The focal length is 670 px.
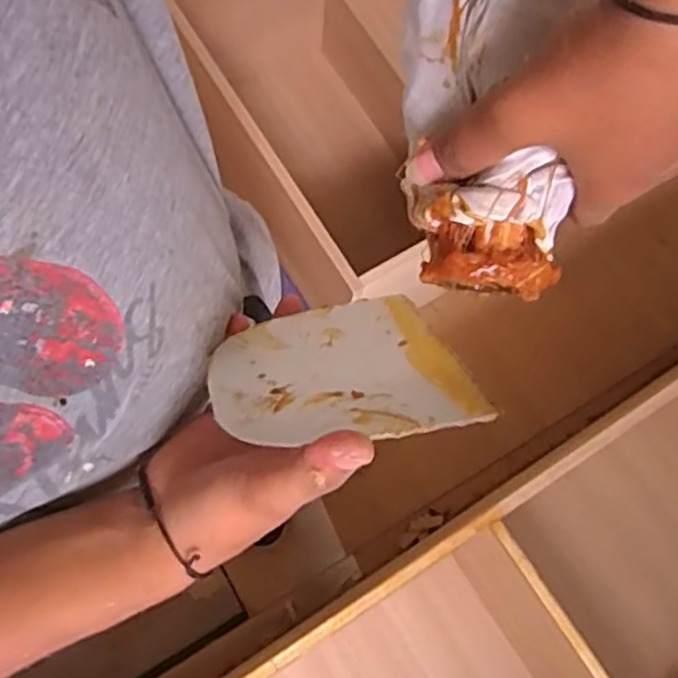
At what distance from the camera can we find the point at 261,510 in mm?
291

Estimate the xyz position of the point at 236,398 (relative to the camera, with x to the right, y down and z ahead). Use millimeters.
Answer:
(-48, 28, 319)

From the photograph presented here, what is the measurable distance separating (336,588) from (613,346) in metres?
0.76

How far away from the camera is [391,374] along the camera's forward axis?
32.3 cm

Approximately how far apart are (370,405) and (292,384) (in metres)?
0.04

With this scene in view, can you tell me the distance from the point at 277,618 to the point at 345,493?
25.8cm

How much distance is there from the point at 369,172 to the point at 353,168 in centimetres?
3.8

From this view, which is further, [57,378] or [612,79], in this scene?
[57,378]

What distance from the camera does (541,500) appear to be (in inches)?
49.82

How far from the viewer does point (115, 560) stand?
0.32m

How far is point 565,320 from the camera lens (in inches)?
55.77

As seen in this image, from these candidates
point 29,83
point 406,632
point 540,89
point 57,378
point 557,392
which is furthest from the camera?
point 557,392

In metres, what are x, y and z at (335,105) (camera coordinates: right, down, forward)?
(-0.008, -0.504, 1.458)

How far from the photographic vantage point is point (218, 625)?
1.24 m

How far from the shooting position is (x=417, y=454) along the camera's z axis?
1319 millimetres

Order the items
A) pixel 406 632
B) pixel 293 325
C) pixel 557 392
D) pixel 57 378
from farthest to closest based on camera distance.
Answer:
pixel 557 392
pixel 406 632
pixel 293 325
pixel 57 378

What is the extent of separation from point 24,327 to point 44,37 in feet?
0.33

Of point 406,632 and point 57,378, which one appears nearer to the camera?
point 57,378

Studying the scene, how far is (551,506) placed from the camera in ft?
4.15

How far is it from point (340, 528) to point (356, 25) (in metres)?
1.01

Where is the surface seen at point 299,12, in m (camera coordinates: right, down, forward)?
(-0.082, -0.676, 1.401)

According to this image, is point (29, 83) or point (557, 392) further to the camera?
point (557, 392)

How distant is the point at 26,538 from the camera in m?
0.32
